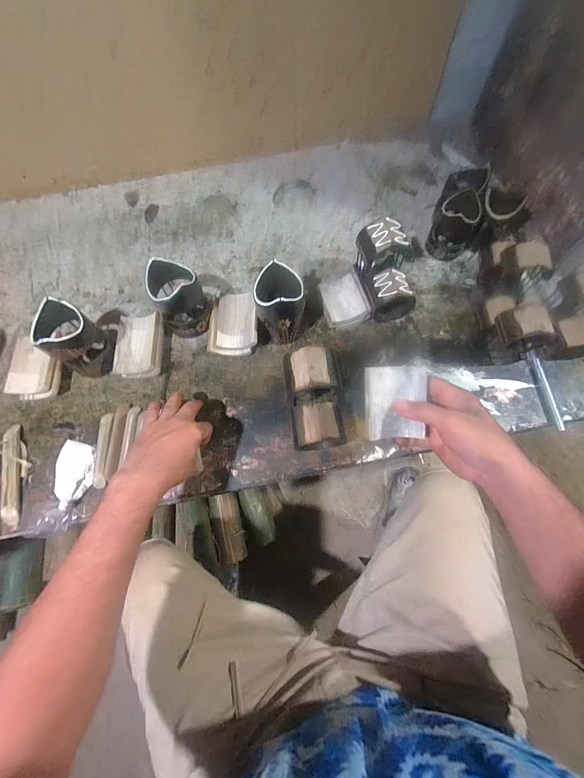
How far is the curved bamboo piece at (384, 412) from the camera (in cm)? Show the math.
Edge pixels: (395, 366), (395, 439)
True span ~ 8.4 cm
Span in pixels = 439 - 366 = 73 px
Focal length ~ 310 px
Depth = focal length * true span / span in pixels = 310 * 8.4 / 73 = 35.7 cm
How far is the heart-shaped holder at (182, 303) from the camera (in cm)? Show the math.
Edge pixels: (154, 258), (201, 335)
True span ~ 15.6 cm
Span in pixels = sqrt((201 - 154)**2 + (335 - 258)**2) = 90 px
Depth = focal length * true span / span in pixels = 310 * 15.6 / 90 = 53.7 cm
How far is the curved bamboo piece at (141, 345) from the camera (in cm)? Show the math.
Edge pixels: (138, 317), (138, 378)
True span ~ 10.9 cm
Span in pixels = 378 - 317 = 61 px
Depth = focal length * true span / span in pixels = 310 * 10.9 / 61 = 55.4 cm
